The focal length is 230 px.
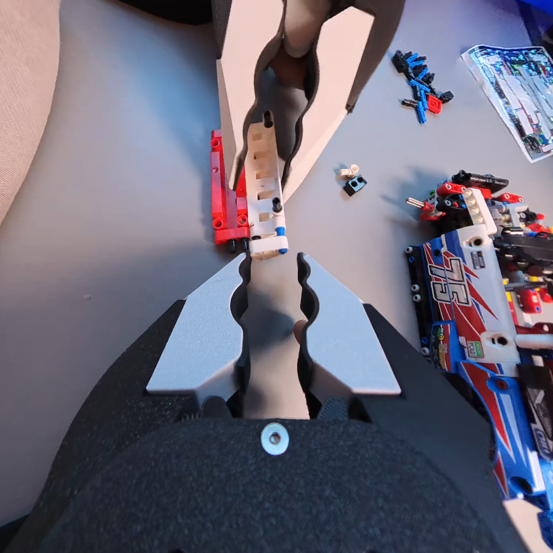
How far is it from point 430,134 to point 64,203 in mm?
323

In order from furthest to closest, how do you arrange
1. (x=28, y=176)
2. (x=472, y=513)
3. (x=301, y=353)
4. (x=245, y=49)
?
(x=28, y=176) > (x=245, y=49) > (x=301, y=353) > (x=472, y=513)

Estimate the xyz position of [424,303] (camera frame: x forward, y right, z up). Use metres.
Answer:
(0.180, 0.115, -0.021)

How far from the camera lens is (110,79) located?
170mm

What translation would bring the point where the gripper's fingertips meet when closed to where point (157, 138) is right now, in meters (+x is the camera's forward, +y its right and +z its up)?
(0.015, -0.086, 0.086)

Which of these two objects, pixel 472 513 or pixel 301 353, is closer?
pixel 472 513

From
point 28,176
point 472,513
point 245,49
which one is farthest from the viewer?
point 28,176

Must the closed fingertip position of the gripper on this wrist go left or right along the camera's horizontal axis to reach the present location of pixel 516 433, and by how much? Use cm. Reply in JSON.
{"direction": "right", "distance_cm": 12.8}

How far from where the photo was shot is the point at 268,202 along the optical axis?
15.2cm

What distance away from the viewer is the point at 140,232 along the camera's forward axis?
149 millimetres

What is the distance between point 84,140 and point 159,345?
0.165 m

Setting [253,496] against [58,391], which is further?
[58,391]

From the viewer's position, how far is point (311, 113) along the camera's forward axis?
132 mm

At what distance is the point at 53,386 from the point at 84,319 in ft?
0.114

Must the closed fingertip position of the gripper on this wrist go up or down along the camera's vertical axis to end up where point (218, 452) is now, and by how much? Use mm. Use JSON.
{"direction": "down", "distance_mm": 50}

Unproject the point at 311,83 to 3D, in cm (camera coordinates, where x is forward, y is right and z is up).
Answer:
(13.6, 2.1, 11.3)

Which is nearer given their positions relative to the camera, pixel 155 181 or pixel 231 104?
pixel 231 104

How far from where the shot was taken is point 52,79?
0.152m

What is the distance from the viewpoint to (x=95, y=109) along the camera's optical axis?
0.162m

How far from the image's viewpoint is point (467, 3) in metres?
0.331

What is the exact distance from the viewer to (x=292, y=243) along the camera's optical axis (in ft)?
0.568

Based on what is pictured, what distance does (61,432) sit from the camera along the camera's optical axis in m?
0.116

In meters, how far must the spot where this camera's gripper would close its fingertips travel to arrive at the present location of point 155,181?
0.098

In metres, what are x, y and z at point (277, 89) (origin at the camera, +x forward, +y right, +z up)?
(0.206, 0.001, 0.166)

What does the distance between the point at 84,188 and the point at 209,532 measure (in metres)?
0.184

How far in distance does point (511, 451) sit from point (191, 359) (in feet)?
0.570

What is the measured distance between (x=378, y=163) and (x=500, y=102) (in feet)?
0.715
